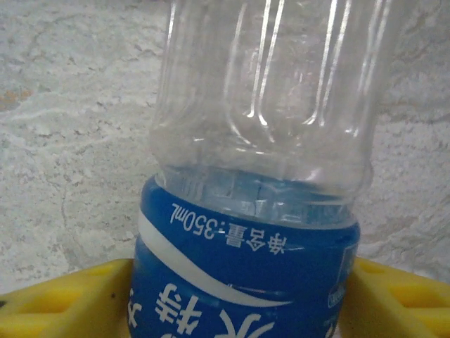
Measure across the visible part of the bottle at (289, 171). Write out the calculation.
Real size ≈ 9.8 cm
Edge pixels: (152, 149), (368, 185)
Size in the image = sqrt((368 - 152)^2 + (185 - 149)^2) = 219 px
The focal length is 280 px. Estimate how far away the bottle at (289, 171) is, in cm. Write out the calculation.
Distance from the camera = focal length * real size / size in the image = 280 * 9.8 / 219 = 12.5 cm
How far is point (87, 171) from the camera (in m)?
0.108
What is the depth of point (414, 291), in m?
0.070
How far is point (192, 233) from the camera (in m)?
0.065
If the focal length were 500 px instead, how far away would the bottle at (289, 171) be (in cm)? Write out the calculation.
Distance from the camera = focal length * real size / size in the image = 500 * 9.8 / 219 = 22.4 cm
